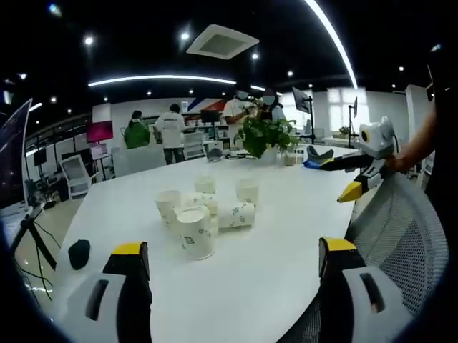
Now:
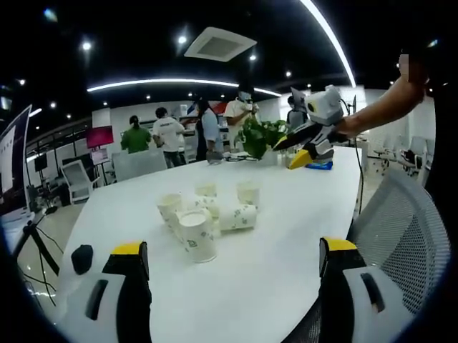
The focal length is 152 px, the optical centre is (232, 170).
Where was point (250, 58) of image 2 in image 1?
[253, 57]
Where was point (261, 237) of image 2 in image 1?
[259, 236]
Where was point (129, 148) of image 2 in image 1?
[129, 144]
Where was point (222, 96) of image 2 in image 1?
[223, 93]
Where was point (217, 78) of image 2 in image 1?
[219, 75]
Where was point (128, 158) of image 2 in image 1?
[127, 153]
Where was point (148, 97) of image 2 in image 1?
[149, 93]
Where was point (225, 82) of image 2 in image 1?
[227, 80]
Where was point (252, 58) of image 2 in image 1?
[255, 57]
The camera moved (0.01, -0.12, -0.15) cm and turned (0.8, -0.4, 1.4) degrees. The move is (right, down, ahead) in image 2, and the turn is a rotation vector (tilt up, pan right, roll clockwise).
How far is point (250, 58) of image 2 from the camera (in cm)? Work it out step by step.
Same point in image 1: (253, 57)
Lens distortion: too large to triangulate
Depth ≈ 304.0 cm
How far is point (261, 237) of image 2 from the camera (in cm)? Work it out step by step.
Same point in image 1: (259, 236)
Lens distortion: too large to triangulate
Depth ≈ 31.3 cm
